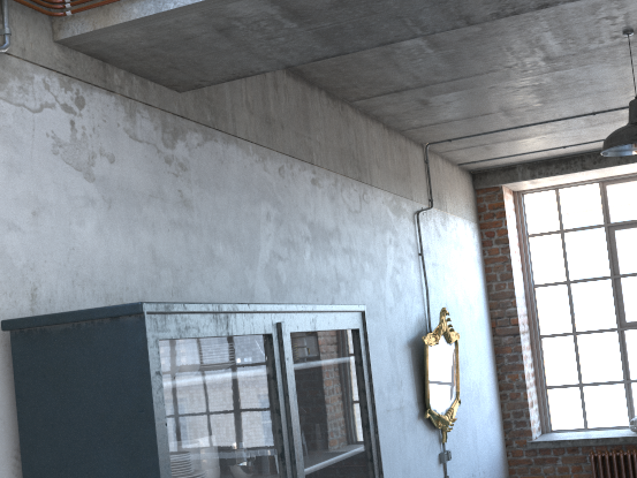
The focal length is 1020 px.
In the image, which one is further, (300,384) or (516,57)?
(516,57)

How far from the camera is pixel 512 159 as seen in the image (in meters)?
11.3

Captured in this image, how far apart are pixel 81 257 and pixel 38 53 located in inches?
32.2

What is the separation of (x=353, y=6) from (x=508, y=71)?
11.6ft

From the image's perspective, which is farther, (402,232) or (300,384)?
(402,232)

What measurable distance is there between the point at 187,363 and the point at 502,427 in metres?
8.60

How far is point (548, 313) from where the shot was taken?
40.5 feet

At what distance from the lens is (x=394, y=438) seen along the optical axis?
304 inches

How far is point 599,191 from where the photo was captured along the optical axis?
12236 mm

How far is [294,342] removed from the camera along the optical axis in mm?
4545

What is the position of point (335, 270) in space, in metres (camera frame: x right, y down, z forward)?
(0.11, 0.21, 6.97)

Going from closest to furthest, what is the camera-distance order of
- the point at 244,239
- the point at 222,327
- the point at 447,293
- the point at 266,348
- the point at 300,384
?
the point at 222,327 < the point at 266,348 < the point at 300,384 < the point at 244,239 < the point at 447,293

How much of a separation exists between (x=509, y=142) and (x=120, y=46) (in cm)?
657

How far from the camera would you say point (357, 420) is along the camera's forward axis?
17.1 ft

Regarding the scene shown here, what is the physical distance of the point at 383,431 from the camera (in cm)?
747

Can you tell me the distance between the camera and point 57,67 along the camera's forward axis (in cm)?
408

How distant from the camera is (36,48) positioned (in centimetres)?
396

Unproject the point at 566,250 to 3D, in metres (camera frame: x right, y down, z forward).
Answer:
(2.87, 0.15, 12.30)

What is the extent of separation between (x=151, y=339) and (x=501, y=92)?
537 centimetres

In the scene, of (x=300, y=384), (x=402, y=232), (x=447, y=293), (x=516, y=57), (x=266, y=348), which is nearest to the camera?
(x=266, y=348)

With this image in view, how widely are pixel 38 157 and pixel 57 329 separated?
2.68 ft

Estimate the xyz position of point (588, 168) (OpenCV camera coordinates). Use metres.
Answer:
(2.89, -0.75, 11.44)

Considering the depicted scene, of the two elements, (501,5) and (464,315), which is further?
(464,315)
